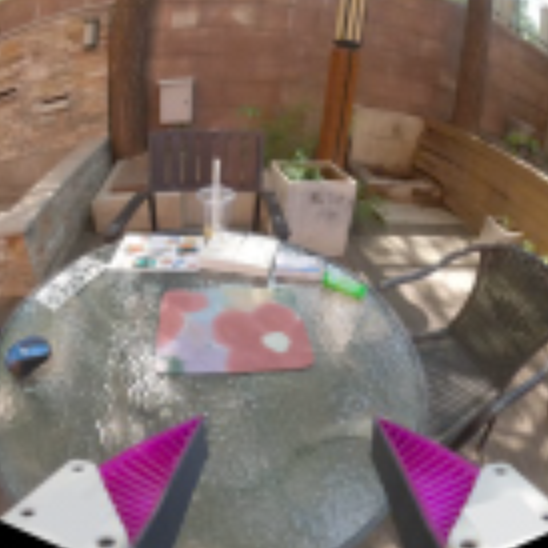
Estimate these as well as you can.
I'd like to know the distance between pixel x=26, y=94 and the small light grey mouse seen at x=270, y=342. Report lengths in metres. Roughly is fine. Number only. 3.6
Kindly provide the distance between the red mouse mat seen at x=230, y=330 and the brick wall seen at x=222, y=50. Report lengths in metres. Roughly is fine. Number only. 3.2
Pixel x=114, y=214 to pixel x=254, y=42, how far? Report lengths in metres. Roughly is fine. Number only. 2.1
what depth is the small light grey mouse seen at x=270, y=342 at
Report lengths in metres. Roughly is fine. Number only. 0.6
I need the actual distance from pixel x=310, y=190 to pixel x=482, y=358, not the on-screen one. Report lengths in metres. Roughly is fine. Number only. 1.3
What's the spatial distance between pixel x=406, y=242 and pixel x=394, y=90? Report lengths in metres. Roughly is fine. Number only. 1.9
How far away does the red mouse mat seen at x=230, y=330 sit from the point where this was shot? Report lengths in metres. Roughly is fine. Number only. 0.6
